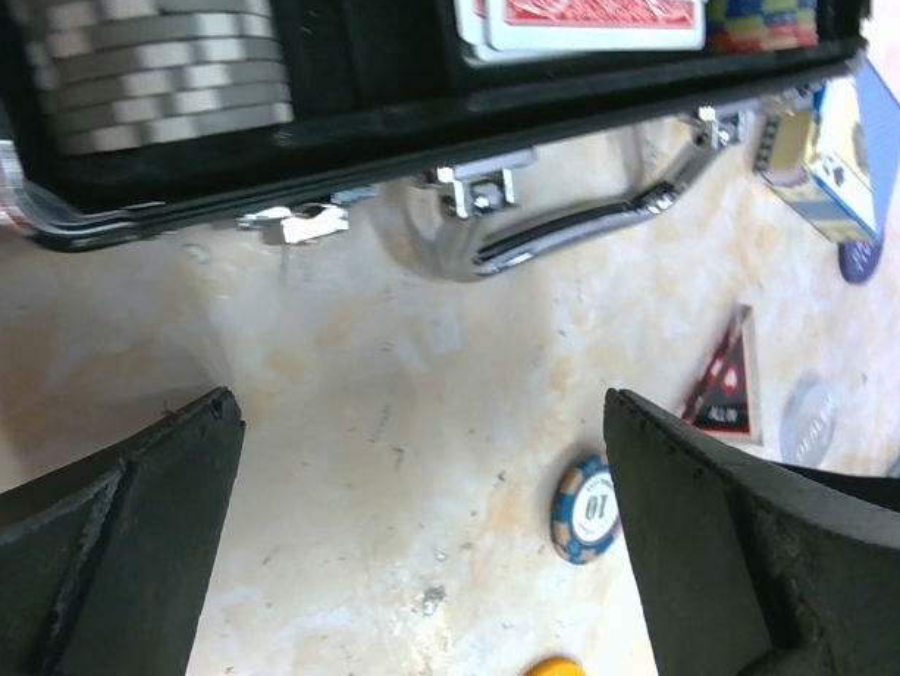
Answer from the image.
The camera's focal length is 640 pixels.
Prompt: Is the blue chip at pixel (585, 503) less than 3 inches from where the fingers end?
[a] Yes
[b] No
Response: b

